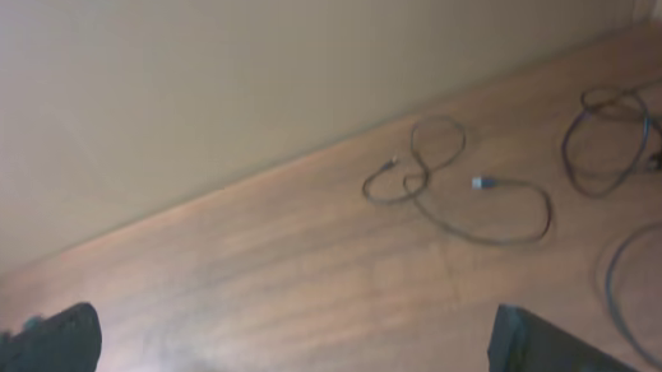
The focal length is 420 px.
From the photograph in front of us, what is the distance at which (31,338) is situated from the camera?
70mm

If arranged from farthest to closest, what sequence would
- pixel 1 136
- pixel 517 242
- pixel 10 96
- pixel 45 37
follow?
pixel 1 136 > pixel 10 96 > pixel 45 37 > pixel 517 242

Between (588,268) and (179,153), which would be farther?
(179,153)

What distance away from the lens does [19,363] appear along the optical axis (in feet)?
0.21

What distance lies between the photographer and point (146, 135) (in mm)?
736

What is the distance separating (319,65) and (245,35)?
134 mm

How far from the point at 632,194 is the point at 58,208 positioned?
980mm

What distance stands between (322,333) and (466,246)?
0.22 m

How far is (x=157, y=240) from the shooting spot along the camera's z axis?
803mm

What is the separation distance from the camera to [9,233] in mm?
842

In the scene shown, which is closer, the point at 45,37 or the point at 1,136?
the point at 45,37

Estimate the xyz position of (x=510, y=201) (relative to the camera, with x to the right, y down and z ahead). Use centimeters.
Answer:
(24.7, 2.2, 59.0)

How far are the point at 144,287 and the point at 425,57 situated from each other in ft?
2.11

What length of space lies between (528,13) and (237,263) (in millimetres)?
635

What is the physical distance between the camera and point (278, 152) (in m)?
0.81

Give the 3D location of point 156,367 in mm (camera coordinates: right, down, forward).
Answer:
(-262, 273, 608)

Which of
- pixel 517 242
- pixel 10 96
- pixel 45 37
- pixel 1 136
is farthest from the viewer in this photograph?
pixel 1 136

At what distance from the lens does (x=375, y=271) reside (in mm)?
591

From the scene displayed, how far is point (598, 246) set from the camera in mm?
509

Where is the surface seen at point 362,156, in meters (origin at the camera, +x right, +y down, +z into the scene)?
(0.056, -0.055, 0.757)

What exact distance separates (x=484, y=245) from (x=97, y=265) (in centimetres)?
73.1

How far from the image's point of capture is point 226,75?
683mm

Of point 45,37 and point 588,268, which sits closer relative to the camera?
point 588,268
